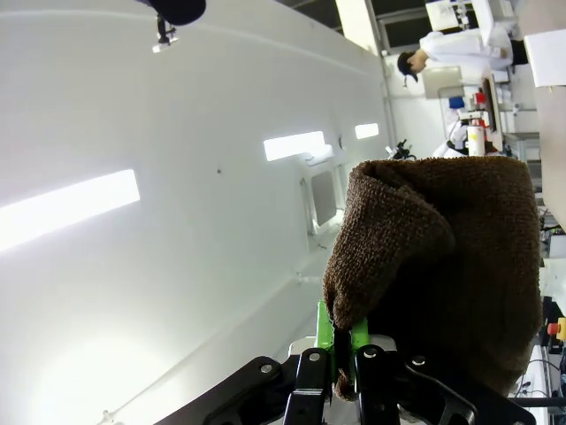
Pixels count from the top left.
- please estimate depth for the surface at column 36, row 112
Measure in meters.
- about 1.130 m
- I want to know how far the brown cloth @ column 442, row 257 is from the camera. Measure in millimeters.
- about 113 mm
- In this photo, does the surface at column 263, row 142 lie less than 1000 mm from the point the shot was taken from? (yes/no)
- no
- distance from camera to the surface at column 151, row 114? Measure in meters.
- about 1.667 m
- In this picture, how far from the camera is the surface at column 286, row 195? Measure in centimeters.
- about 273.2 cm
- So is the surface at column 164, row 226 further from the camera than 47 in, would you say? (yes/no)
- yes
